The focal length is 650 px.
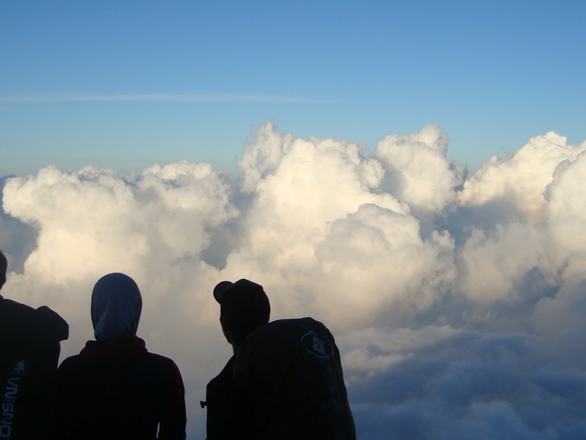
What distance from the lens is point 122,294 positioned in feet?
9.45

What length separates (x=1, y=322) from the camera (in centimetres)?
266

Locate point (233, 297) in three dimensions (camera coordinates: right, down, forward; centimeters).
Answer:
(-27, 35, 291)

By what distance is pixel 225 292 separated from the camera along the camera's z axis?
9.65 feet

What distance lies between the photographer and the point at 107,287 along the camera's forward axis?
2871mm

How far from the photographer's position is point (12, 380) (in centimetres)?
264

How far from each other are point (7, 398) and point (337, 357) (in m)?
1.42

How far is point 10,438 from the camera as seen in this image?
2.61 metres

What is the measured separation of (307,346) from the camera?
2666mm

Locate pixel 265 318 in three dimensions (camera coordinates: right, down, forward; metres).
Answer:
(-0.12, 0.45, 2.91)

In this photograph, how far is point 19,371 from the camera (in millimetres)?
2655

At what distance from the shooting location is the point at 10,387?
2.63 meters

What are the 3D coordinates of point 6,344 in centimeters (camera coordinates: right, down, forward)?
(-121, 53, 264)
